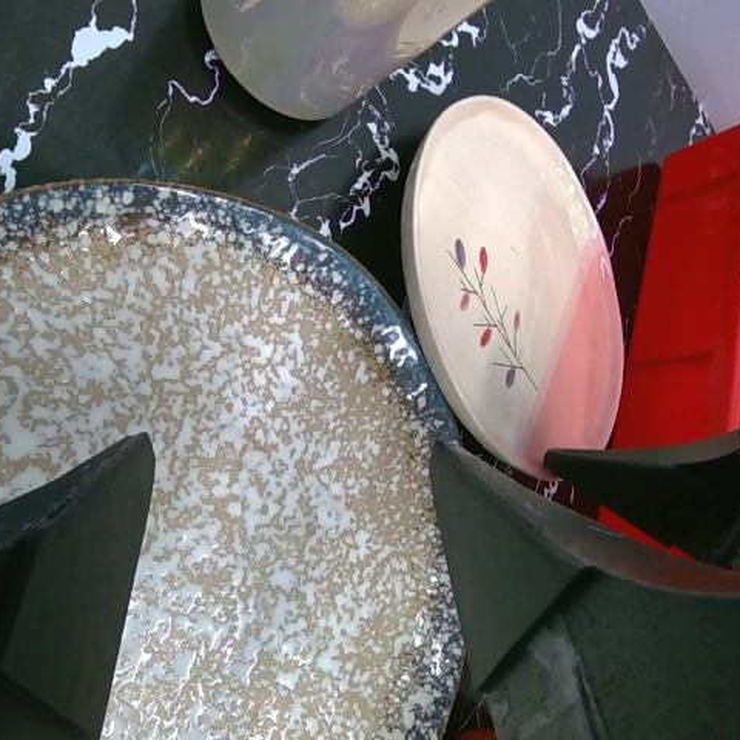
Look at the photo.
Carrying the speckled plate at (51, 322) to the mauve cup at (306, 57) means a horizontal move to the right in the frame.
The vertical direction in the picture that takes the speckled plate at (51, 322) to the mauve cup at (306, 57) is up.
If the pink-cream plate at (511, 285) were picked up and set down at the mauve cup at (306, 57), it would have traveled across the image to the left.
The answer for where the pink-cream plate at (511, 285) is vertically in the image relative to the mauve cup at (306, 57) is down.
